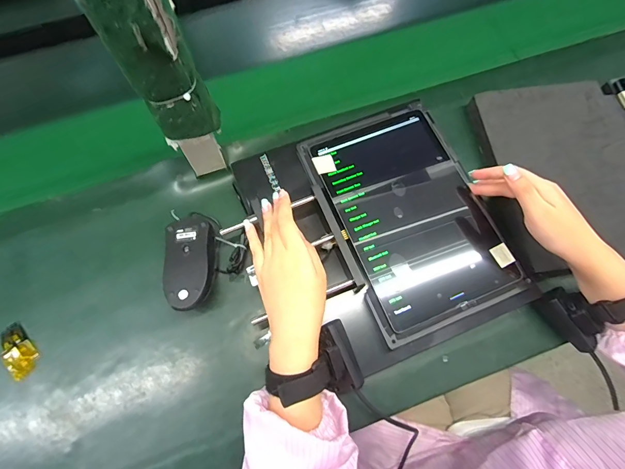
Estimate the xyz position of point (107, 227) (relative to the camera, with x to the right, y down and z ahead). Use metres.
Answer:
(-0.270, -0.010, 0.452)

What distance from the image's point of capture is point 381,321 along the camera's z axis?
1.261 ft

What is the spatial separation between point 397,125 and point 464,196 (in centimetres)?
12.9

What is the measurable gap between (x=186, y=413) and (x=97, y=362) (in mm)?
123

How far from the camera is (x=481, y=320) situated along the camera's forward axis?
0.403m

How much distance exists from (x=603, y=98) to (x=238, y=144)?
20.78 inches

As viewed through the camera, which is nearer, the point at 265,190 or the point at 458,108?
the point at 265,190

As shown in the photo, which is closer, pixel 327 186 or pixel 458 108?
pixel 327 186

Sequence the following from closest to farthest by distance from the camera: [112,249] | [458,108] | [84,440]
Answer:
[84,440], [112,249], [458,108]

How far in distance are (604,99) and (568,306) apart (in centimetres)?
32.4

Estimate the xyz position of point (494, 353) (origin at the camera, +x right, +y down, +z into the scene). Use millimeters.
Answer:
(212, 138, 401)

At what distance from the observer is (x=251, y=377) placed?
15.59 inches

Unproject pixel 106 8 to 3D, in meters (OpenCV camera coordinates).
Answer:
(-0.141, -0.155, 0.236)

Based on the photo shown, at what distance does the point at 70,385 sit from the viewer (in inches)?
15.47

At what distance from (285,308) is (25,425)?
327 millimetres

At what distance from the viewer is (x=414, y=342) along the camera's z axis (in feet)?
1.288

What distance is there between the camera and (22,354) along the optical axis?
39.6cm

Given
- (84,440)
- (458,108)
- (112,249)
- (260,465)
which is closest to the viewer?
(260,465)

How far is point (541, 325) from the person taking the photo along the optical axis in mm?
416

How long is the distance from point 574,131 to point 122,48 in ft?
1.821

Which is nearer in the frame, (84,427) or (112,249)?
(84,427)

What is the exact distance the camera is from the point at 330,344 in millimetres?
349

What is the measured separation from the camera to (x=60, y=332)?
16.19 inches
